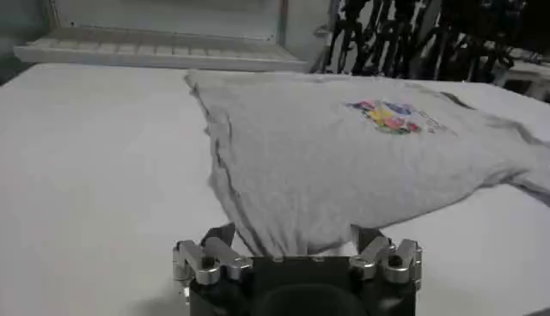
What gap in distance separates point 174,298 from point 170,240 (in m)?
0.050

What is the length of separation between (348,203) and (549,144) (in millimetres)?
425

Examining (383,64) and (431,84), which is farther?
(383,64)

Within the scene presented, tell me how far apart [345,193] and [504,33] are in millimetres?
1799

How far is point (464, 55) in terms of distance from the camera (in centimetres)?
141.5

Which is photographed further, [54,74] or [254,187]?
[54,74]

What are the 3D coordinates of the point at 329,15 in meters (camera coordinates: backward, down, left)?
(-1.267, -0.643, -0.250)

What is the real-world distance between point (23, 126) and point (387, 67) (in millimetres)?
1385

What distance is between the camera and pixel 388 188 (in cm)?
30.7

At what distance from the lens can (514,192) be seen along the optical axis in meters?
0.329

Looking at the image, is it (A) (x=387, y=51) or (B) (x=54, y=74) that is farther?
(A) (x=387, y=51)

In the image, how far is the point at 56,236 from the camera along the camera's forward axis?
8.45 inches

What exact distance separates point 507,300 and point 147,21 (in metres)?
1.338

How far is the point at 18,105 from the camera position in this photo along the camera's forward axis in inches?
15.17

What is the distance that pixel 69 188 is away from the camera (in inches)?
10.22

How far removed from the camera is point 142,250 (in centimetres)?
21.3

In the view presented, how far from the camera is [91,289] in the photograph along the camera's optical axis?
184 mm

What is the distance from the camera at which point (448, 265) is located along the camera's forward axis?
230 millimetres

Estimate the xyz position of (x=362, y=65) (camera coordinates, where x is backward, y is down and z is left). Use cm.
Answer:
(-119.2, -39.4, -37.3)

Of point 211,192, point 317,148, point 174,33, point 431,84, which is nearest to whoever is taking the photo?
point 211,192

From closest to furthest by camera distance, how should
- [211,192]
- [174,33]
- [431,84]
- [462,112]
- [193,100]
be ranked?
[211,192]
[193,100]
[462,112]
[431,84]
[174,33]

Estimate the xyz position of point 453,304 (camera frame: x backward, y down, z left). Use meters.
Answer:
(-0.201, 0.104, -0.128)

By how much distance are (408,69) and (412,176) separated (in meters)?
1.365
